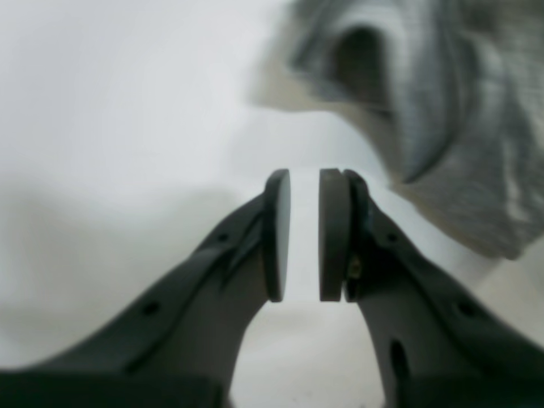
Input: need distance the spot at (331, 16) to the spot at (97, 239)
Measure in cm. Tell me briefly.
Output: The distance is about 21.0 centimetres.
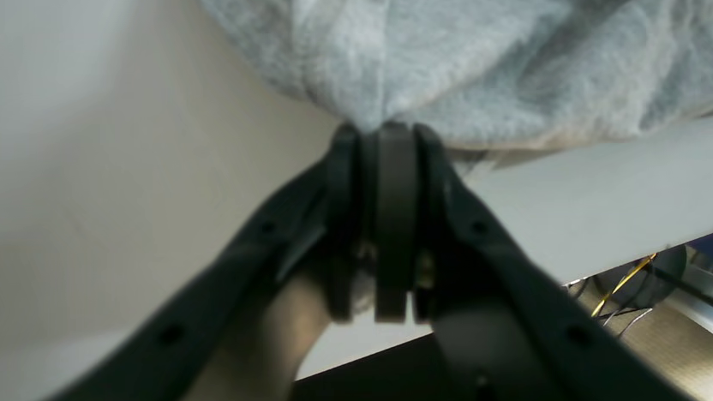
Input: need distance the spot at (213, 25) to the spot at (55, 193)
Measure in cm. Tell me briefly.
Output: The distance is about 9.8 centimetres.
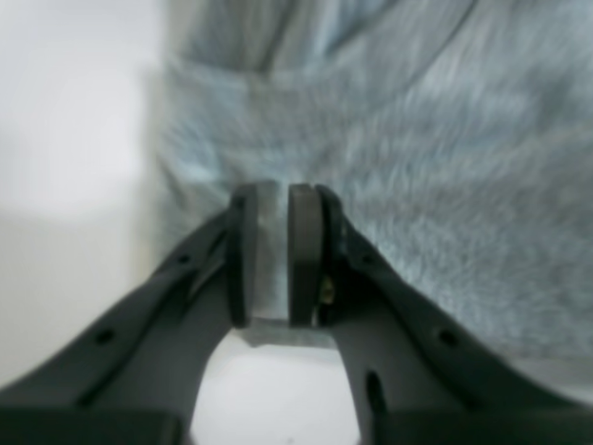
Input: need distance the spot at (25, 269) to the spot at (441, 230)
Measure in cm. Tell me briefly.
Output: The distance is about 17.9 centimetres.
